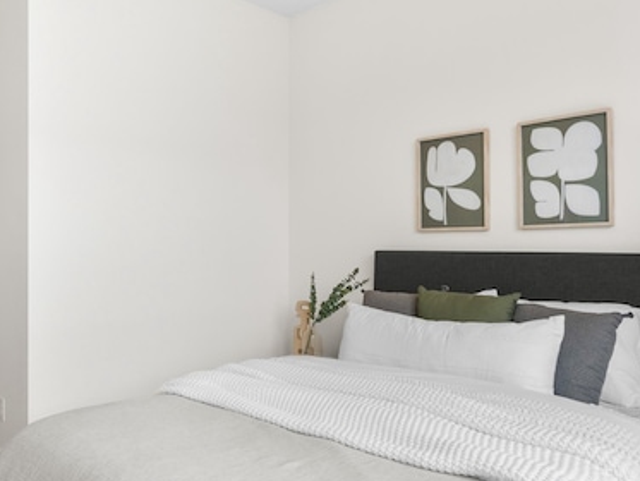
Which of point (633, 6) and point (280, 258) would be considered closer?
point (633, 6)

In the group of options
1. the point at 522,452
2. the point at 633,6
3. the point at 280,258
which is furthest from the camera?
the point at 280,258

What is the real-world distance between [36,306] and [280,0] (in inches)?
95.9

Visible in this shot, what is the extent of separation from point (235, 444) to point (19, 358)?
1792 mm

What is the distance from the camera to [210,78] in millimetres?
3789

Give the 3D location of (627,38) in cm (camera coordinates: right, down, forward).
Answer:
(134, -88, 281)

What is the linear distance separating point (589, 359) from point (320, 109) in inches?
95.7

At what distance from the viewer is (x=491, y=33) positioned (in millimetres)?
3258

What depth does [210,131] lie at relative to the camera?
12.4 ft

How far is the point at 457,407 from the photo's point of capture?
6.02ft

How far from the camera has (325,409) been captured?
6.26 feet

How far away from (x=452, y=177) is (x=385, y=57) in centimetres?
88

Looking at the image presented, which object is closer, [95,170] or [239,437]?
[239,437]

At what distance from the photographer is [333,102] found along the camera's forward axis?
158 inches

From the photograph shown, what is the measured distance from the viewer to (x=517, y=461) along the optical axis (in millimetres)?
1472

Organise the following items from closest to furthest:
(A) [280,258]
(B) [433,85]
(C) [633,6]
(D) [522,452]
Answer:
1. (D) [522,452]
2. (C) [633,6]
3. (B) [433,85]
4. (A) [280,258]

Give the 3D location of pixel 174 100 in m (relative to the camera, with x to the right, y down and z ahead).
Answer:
(-0.86, -0.81, 3.58)

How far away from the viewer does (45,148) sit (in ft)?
9.72

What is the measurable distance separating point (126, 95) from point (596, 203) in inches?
95.9

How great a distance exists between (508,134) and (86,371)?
2.49m

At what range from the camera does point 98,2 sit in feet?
10.5

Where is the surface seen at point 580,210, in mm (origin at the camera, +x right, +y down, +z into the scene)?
(1203, -136, 2936)

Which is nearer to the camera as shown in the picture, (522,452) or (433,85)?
(522,452)
